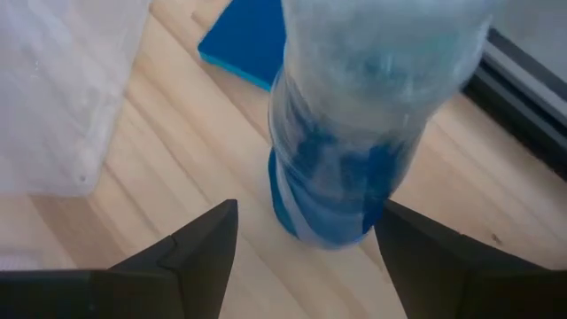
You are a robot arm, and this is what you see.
<question>So which is further, the spot at pixel (226, 260) or the spot at pixel (129, 218)?</question>
<answer>spot at pixel (129, 218)</answer>
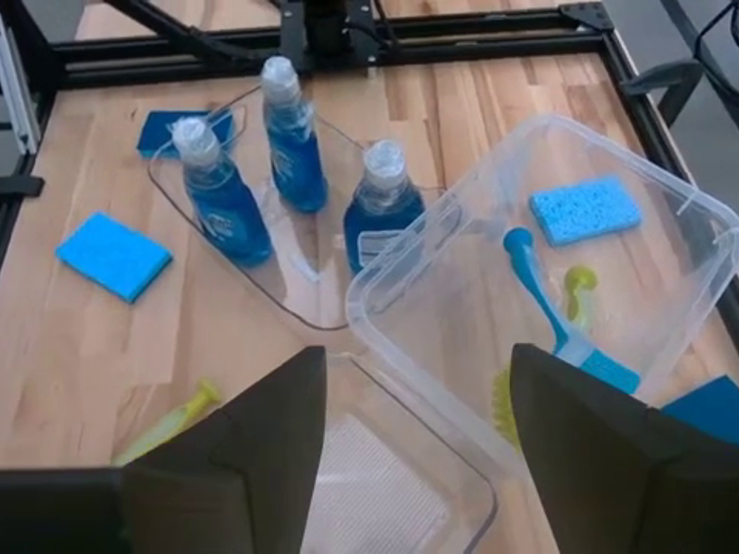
<question>So which is further, the spot at pixel (447, 216) or the spot at pixel (474, 339)?</question>
<answer>spot at pixel (474, 339)</answer>
